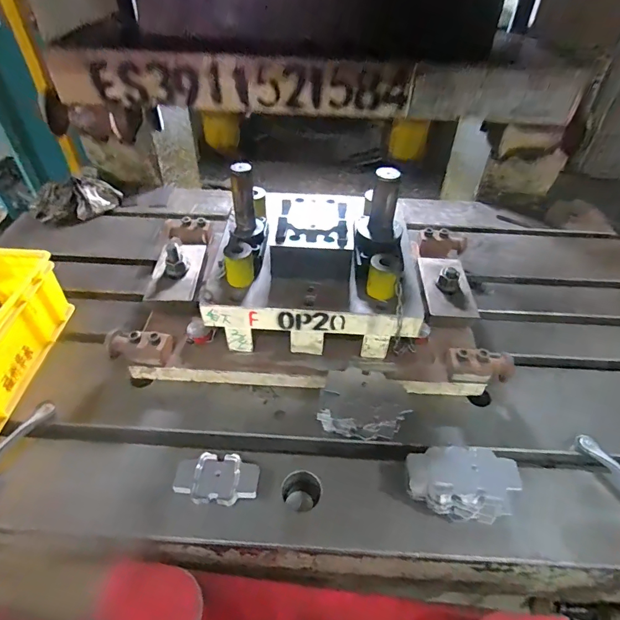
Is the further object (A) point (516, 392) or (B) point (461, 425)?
(A) point (516, 392)

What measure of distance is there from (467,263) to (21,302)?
84.0 centimetres

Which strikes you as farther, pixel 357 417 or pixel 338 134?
pixel 338 134

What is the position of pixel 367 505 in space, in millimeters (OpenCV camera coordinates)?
(75, 253, 542)

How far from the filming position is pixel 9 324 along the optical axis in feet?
2.00

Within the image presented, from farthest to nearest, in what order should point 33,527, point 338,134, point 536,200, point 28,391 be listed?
point 338,134 → point 536,200 → point 28,391 → point 33,527

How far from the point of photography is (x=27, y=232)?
3.056ft

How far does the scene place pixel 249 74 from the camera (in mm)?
391

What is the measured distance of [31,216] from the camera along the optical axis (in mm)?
965

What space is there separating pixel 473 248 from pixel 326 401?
1.883 ft

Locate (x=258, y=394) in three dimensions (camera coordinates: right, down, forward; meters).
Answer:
(-0.079, 0.130, 0.642)

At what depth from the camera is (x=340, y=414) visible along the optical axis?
23.10 inches

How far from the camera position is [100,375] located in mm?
663

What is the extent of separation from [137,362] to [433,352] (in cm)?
46.0

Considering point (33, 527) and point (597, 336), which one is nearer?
point (33, 527)

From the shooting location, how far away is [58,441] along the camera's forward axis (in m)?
0.59

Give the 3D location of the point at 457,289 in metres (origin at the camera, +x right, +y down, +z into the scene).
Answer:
(0.259, -0.036, 0.734)

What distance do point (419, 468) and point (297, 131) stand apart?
165.9cm

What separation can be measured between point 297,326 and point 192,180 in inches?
37.81

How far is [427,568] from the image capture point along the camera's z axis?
52.5 centimetres

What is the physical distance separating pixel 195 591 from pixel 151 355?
0.31m

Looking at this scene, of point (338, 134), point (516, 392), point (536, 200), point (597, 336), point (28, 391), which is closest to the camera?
point (28, 391)

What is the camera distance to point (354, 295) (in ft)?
2.04
